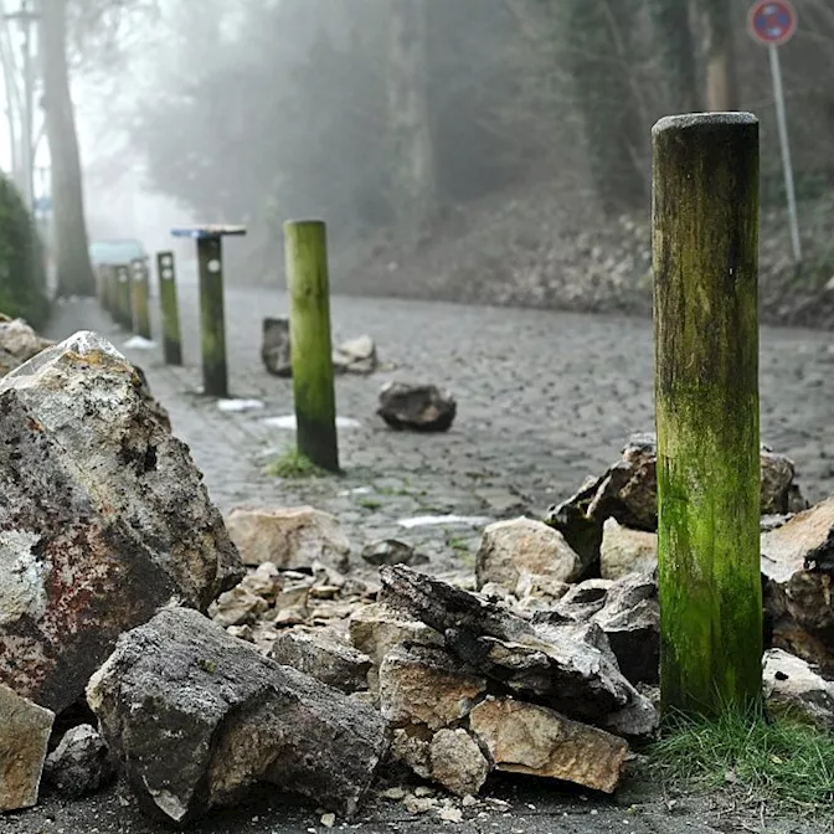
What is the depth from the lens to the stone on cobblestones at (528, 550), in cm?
429.7
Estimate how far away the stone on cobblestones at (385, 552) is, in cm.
509.4
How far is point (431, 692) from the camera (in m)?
3.05
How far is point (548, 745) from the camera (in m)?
2.91
